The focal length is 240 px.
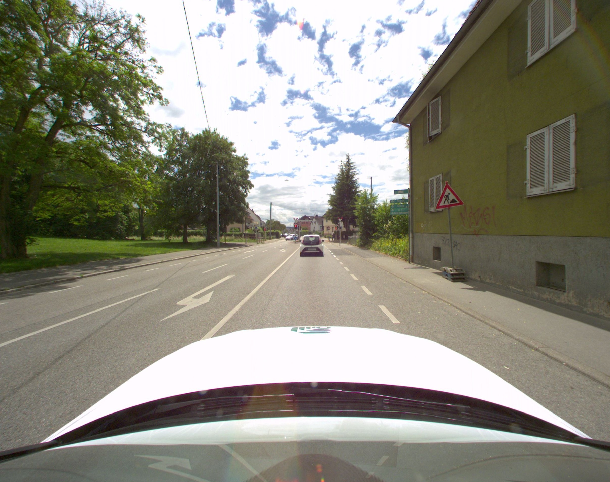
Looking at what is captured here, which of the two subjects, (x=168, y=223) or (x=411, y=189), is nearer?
(x=411, y=189)

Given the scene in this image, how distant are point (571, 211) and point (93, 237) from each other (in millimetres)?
49619

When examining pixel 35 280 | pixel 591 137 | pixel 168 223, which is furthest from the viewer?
pixel 168 223

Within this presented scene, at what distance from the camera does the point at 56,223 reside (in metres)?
36.0

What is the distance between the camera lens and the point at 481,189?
674cm

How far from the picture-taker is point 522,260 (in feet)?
18.0

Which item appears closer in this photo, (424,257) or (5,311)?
(5,311)

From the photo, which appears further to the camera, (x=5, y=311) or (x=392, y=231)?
(x=392, y=231)

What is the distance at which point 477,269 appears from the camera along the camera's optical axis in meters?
6.98

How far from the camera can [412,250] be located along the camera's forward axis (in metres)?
11.5

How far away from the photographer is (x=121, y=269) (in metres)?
11.9

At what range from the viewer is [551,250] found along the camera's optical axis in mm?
4792

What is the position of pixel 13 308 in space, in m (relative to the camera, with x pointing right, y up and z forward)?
(-6.50, -1.48, 5.55)

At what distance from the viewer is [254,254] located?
1868 centimetres

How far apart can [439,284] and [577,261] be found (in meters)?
2.91

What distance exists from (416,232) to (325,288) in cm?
635

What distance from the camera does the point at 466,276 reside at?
745 cm

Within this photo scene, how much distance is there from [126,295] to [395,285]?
24.3ft

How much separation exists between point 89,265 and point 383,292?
1432 cm

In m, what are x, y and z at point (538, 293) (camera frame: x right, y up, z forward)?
(4.89, -1.09, 5.10)

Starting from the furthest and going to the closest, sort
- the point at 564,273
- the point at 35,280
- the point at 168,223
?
the point at 168,223 > the point at 35,280 > the point at 564,273

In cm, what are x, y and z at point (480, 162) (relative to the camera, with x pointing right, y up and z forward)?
(489, 217, 668)

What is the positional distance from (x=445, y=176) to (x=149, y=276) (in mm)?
11643
